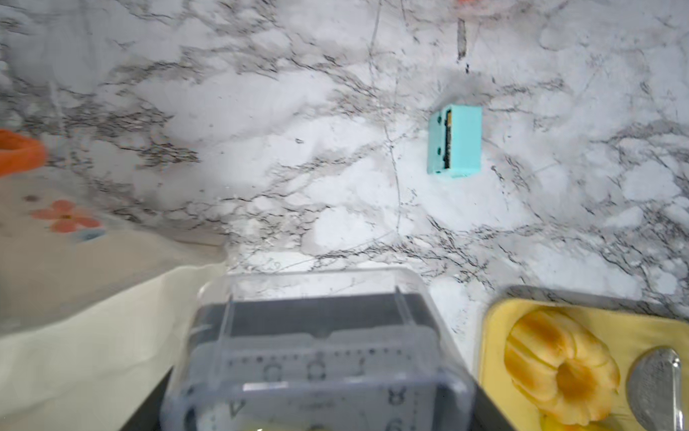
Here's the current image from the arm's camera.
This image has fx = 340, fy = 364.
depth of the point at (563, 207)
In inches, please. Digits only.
15.0

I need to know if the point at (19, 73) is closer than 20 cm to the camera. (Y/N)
N.

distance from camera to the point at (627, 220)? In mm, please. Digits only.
387

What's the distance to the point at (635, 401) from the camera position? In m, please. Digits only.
0.385

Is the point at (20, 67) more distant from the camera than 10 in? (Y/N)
Y.

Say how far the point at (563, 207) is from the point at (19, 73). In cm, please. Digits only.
62.3

